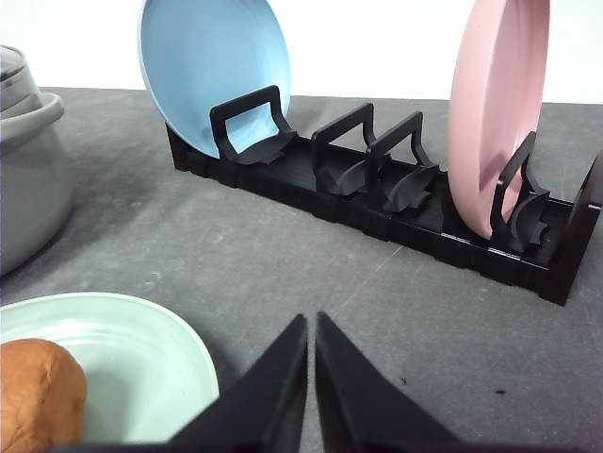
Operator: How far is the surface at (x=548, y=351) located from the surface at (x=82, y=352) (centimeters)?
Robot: about 28.7 centimeters
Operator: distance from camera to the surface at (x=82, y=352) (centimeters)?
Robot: about 26.2 centimeters
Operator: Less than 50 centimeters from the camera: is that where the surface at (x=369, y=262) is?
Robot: yes
